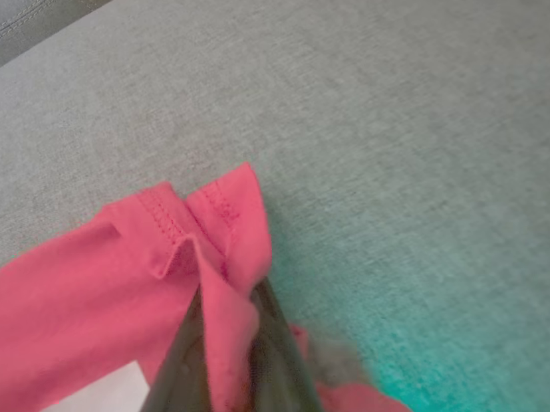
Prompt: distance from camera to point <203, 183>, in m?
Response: about 0.122 m

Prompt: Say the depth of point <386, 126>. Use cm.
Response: about 12.6 cm

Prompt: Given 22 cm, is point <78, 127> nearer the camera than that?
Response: yes

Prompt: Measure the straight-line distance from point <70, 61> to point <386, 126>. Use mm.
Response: about 179 mm

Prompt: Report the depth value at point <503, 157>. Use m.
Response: about 0.115 m

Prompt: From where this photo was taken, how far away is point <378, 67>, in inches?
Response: about 5.6 in

